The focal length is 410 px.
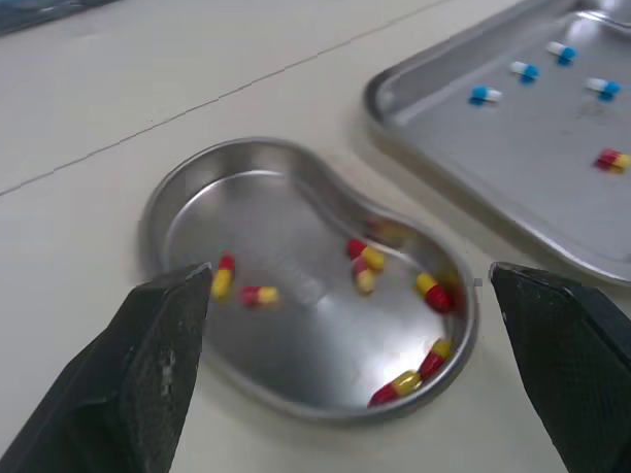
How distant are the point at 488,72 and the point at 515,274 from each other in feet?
0.971

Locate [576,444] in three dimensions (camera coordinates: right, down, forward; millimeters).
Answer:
(45, 36, 69)

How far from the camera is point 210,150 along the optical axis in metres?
0.252

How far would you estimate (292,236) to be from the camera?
0.232 meters

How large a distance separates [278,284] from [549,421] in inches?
5.94

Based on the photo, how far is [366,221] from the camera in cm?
21.8

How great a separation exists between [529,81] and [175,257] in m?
0.299

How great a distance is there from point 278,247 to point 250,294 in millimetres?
34

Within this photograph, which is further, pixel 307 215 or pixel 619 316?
pixel 307 215

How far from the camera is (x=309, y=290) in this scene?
0.211m

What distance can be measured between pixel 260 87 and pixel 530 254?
0.236 m

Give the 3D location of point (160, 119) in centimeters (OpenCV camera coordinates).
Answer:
(-11.7, -8.9, 31.0)

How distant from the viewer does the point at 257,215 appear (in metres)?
0.241

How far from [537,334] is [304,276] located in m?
0.144

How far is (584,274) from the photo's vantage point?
7.78 inches

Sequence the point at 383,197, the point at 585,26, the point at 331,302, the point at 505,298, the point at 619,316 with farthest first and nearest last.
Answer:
1. the point at 585,26
2. the point at 383,197
3. the point at 331,302
4. the point at 505,298
5. the point at 619,316

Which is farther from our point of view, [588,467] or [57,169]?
[57,169]

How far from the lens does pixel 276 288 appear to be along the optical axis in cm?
21.2

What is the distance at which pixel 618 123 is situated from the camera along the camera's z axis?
285 millimetres

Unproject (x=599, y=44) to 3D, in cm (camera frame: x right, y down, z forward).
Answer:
(25.3, -17.1, 35.6)

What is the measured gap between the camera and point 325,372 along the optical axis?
0.597 ft

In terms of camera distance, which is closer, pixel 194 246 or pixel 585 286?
pixel 585 286

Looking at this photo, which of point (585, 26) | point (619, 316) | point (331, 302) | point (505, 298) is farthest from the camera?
point (585, 26)
